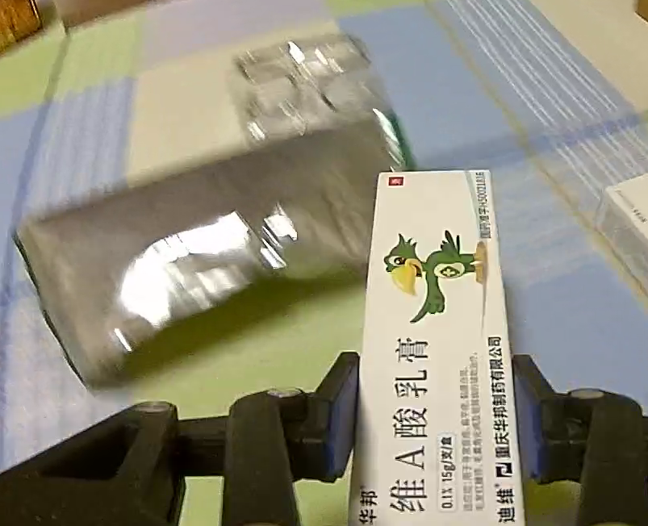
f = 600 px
Query: Which is farther from the spot the photo was taken from, the surface at (494, 146) or the surface at (133, 424)?
Result: Comparing the surface at (133, 424) and the surface at (494, 146), the more distant object is the surface at (494, 146).
Query: So how far away from us is the surface at (193, 442) in this picture?
Result: The photo places the surface at (193, 442) at a depth of 99mm.
Query: Report the depth value at the surface at (176, 123).
Result: The depth of the surface at (176, 123) is 346mm.
